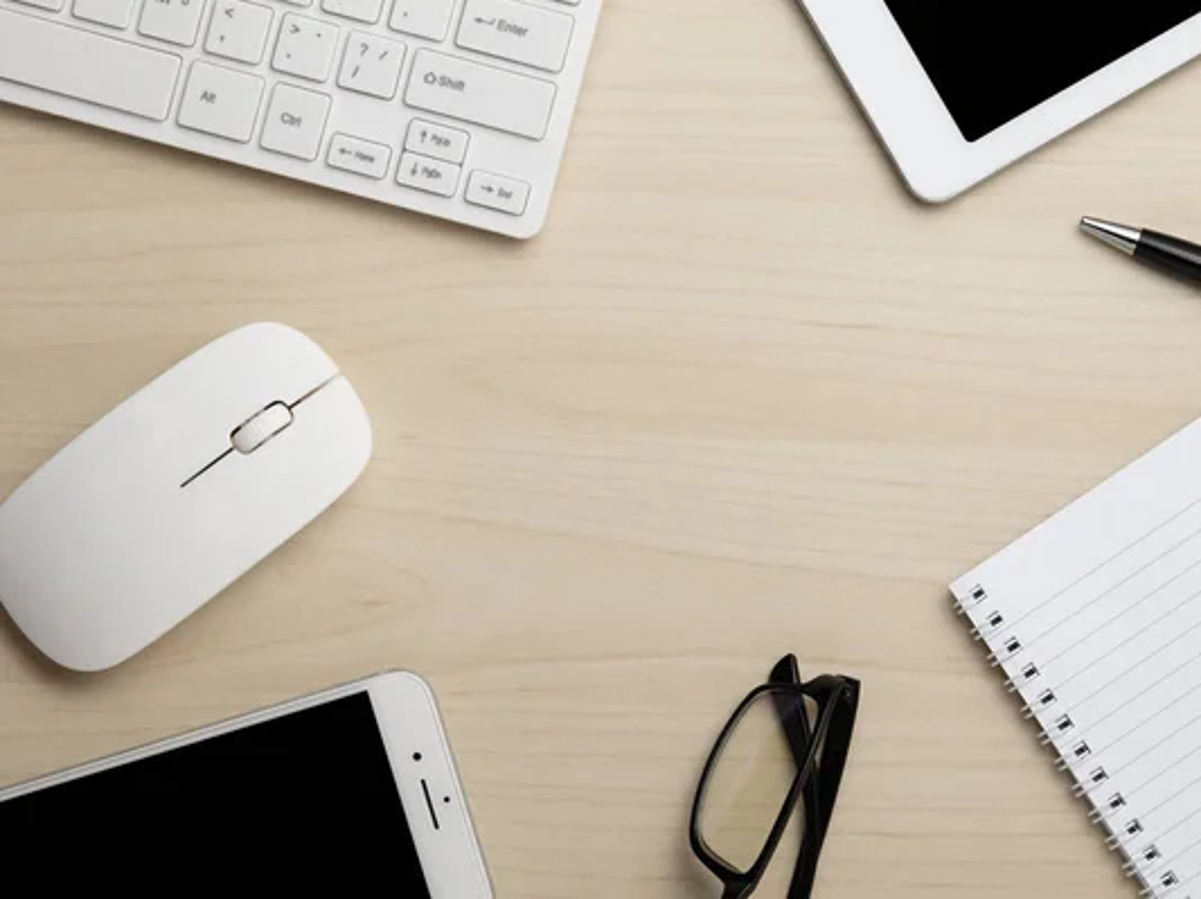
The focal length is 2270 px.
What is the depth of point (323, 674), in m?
0.600
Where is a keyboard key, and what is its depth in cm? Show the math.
Location: (481, 93)
Edge pixels: (408, 77), (550, 111)
Size in the image = sqrt((550 - 408)^2 + (111 - 77)^2) = 146 px
Physical size: about 3.8 cm
Distance = focal length * physical size / size in the image = 2270 * 3.8 / 146 = 59.1 cm
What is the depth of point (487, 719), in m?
0.601
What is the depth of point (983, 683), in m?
0.604
